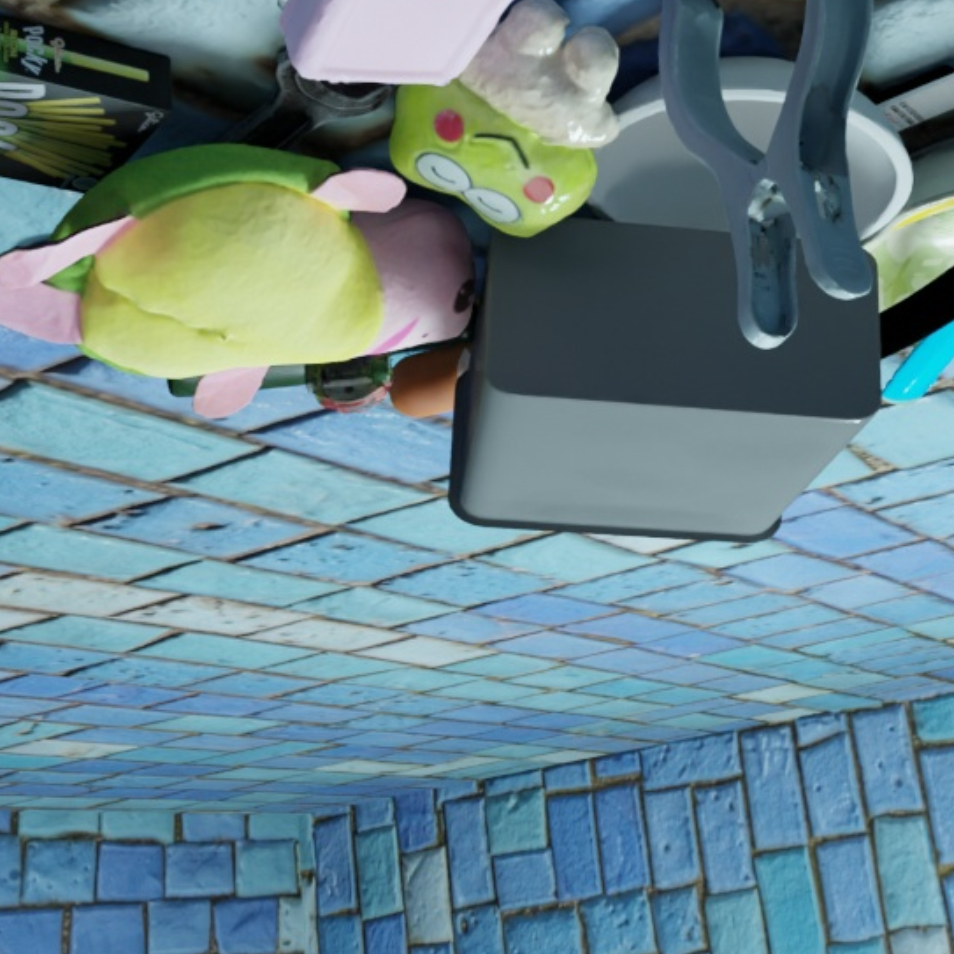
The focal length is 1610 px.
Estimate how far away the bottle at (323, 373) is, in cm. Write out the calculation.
Edges: (166, 383), (446, 343)
Actual size ≈ 15.3 cm
Size in pixels = √((446 − 166)² + (383 − 343)²) = 283 px
Distance from the camera = focal length × actual size ÷ size in pixels = 1610 × 15.3 ÷ 283 = 87.0 cm
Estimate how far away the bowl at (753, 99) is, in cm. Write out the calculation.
Edges: (594, 154), (913, 171)
Actual size ≈ 14.4 cm
Size in pixels = √((913 − 594)² + (171 − 154)²) = 319 px
Distance from the camera = focal length × actual size ÷ size in pixels = 1610 × 14.4 ÷ 319 = 72.7 cm
